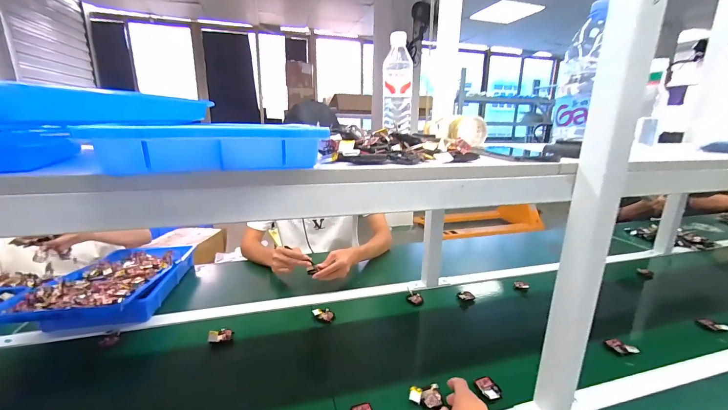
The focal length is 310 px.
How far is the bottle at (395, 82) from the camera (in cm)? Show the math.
Endpoints: (398, 31), (397, 132)
True size ≈ 20.8 cm
Size in pixels = √((398 - 397)² + (132 - 31)²) = 101 px
Distance from the camera = focal length × true size / size in pixels = 310 × 20.8 / 101 = 63.8 cm
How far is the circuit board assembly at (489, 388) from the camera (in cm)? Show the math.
Endpoints: (479, 377), (497, 400)
True size ≈ 5.1 cm
Size in pixels = √((497 - 479)² + (400 - 377)²) = 29 px
Distance from the camera = focal length × true size / size in pixels = 310 × 5.1 / 29 = 54.5 cm
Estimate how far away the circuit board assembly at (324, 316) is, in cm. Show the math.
Endpoints: (313, 315), (334, 316)
True size ≈ 5.4 cm
Size in pixels = √((334 - 313)² + (316 - 315)²) = 21 px
Distance from the camera = focal length × true size / size in pixels = 310 × 5.4 / 21 = 79.7 cm
